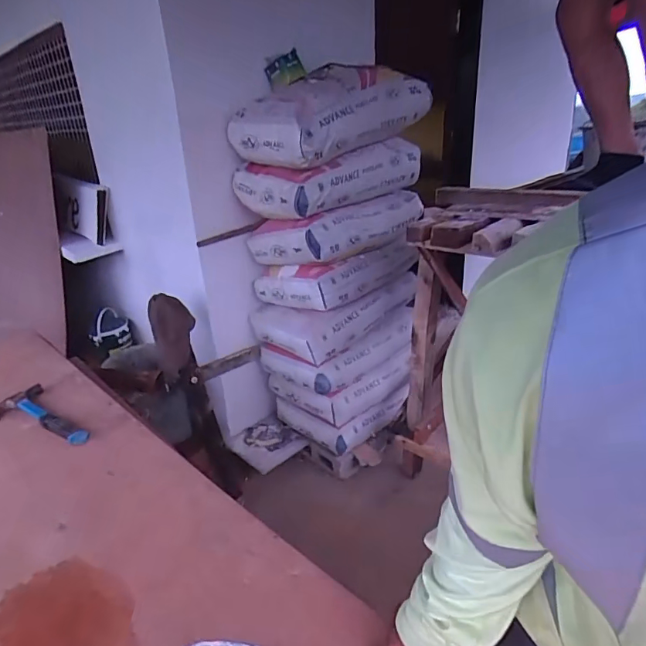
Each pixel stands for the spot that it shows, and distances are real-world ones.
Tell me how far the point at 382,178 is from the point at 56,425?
1.143 meters

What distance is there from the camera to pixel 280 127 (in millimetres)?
1270

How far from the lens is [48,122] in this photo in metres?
2.278

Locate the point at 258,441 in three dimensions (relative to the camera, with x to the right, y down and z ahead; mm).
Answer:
(-248, 456, 1792)

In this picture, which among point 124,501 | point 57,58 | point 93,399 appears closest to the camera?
point 124,501

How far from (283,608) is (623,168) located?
131.9 centimetres

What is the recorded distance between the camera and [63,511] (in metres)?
0.860

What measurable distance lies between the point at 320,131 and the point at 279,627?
111.7 centimetres

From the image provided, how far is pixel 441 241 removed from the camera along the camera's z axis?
1078 mm

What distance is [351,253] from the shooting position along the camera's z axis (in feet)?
4.889

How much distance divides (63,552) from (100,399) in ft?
1.517

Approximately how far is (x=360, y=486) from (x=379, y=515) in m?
0.118

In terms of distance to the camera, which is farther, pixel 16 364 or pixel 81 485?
pixel 16 364

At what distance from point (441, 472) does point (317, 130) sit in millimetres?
1210

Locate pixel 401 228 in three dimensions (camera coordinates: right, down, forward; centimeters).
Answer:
(26.9, -32.5, 159.8)

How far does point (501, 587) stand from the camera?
420mm

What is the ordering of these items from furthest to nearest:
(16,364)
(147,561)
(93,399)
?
1. (16,364)
2. (93,399)
3. (147,561)

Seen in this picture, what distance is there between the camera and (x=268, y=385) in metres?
1.862

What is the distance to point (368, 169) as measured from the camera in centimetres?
141.5

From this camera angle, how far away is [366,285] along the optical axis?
5.116 ft

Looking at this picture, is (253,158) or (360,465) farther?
(360,465)

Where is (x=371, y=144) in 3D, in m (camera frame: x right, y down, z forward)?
(0.146, -0.541, 1.409)
